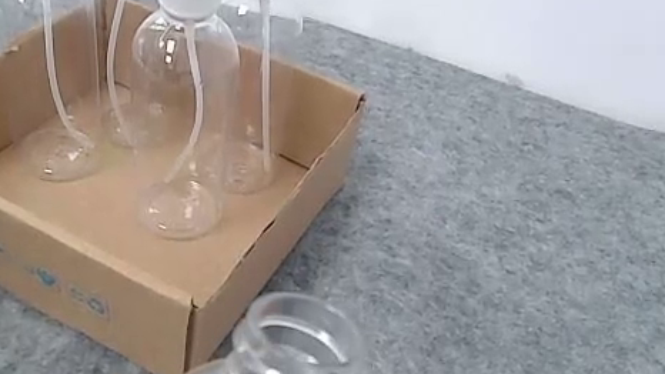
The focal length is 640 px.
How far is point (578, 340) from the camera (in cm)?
28.7
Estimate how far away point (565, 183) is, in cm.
36.5
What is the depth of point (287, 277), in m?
0.292
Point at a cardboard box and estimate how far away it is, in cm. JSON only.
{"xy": [64, 246], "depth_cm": 21.8}
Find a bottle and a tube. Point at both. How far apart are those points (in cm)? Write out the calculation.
Bottle: at (44, 17), depth ≈ 26.3 cm
Tube: at (191, 26), depth ≈ 23.0 cm
Difference in the image plane ≈ 6.5 cm
Depth difference = 26.3 - 23.0 = 3.3 cm
Total distance = sqrt(difference in the image plane^2 + depth difference^2) = sqrt(6.5^2 + 3.3^2) = 7.3 cm
